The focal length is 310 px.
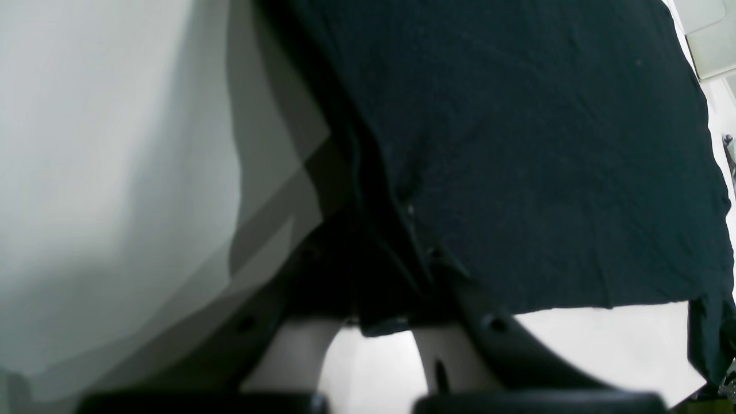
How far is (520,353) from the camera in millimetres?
57

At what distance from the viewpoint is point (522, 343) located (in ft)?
0.194

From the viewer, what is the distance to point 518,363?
5.5 centimetres
